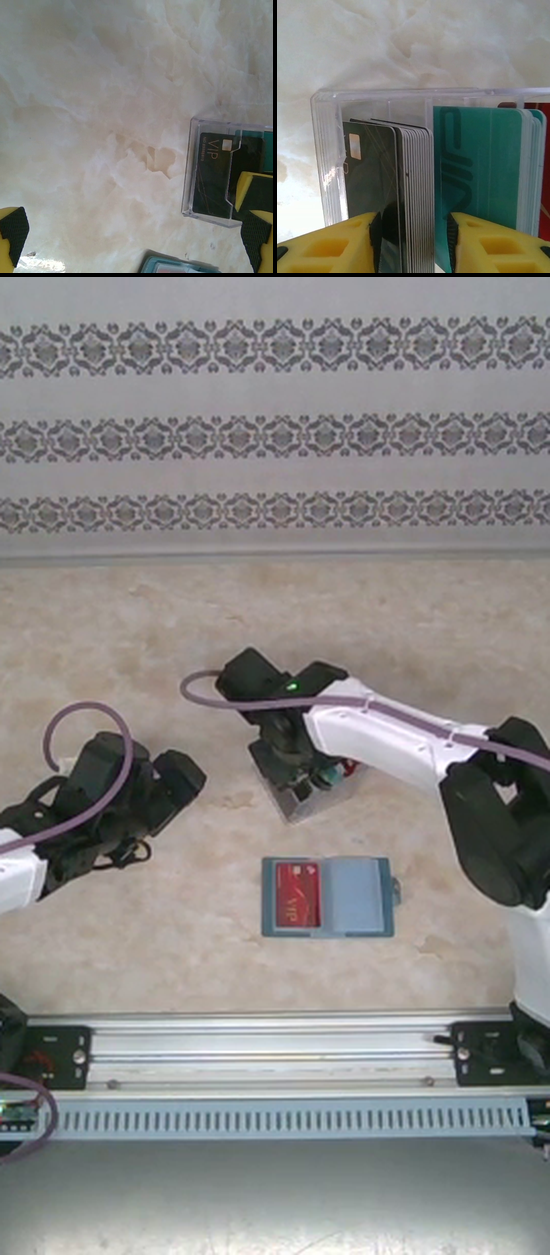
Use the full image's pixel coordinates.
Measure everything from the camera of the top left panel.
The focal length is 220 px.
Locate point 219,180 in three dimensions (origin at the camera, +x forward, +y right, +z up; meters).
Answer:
(0.223, 0.083, -0.044)

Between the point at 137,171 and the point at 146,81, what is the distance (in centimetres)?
7.8

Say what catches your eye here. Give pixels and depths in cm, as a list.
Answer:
- tray (189, 171): 24.2 cm

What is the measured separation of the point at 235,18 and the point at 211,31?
0.166 feet

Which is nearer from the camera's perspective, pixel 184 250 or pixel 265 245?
pixel 265 245

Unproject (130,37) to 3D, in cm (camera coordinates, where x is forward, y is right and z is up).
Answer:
(17.7, -0.5, 7.8)

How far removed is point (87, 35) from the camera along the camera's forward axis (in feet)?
0.51

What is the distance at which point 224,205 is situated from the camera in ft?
0.72

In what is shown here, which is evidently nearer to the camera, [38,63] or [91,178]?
[38,63]

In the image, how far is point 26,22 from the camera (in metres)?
0.13

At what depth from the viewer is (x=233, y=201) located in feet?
0.71

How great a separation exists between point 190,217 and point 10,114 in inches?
8.25

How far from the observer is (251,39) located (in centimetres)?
29.2

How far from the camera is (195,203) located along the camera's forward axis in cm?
23.6

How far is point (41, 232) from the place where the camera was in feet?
0.49

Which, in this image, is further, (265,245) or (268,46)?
(268,46)

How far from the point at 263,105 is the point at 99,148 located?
277mm

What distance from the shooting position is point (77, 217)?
16.6 cm
